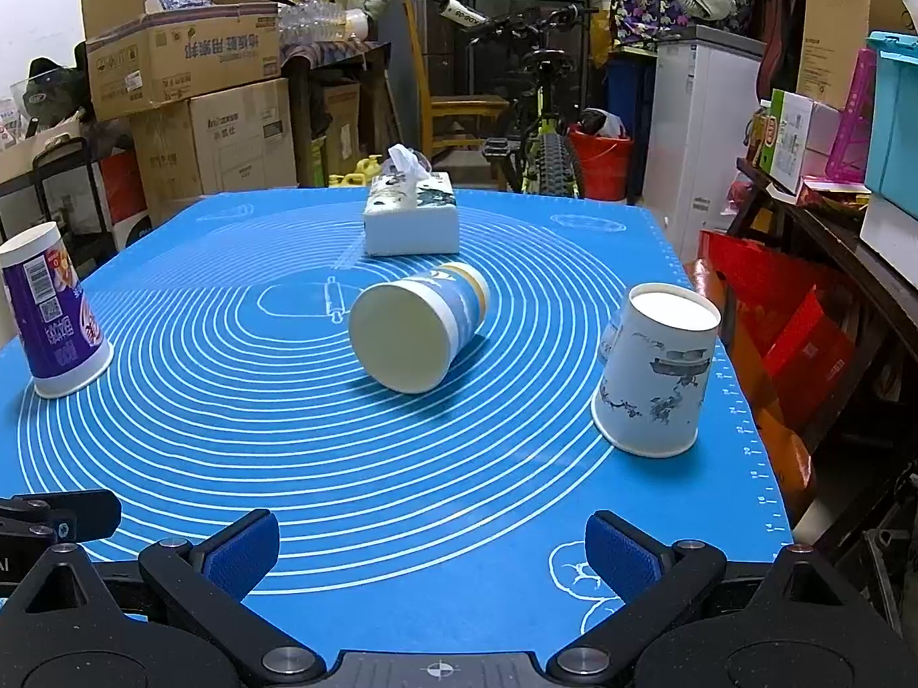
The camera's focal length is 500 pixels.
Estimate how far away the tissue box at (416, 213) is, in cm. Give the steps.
True size ≈ 8.8 cm
Edges: (363, 215), (457, 212)
Apparent size = sqrt((457 - 363)^2 + (215 - 212)^2) = 94 px
Distance = focal length * true size / apparent size = 500 * 8.8 / 94 = 46.8 cm
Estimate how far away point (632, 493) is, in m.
0.24
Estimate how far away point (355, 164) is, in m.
1.80
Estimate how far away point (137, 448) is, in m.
0.27
